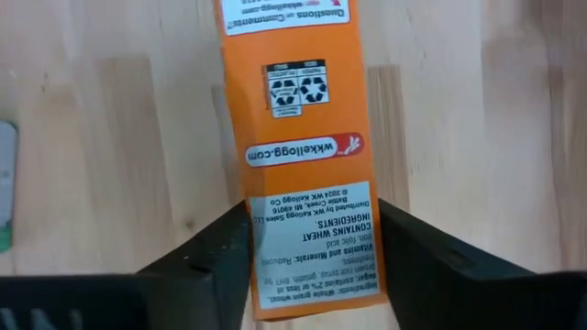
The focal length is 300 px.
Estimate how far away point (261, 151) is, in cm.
8.7
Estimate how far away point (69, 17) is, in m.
0.15
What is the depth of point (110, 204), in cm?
16.5
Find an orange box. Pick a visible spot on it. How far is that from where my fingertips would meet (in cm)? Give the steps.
Where the fingertips would meet: pixel (319, 215), depth ≈ 10.9 cm
Orange box: pixel (290, 39), depth ≈ 8.4 cm
Ahead = object depth - fingertip depth = 8.4 - 10.9 = -2.5 cm
Right of the fingertips ≈ -1.0 cm
Down from the fingertips ≈ -5.4 cm
Straight-line distance = √(ahead² + right² + down²) = √((-2.5)² + (-1.0)² + (-5.4)²) = 6.0 cm
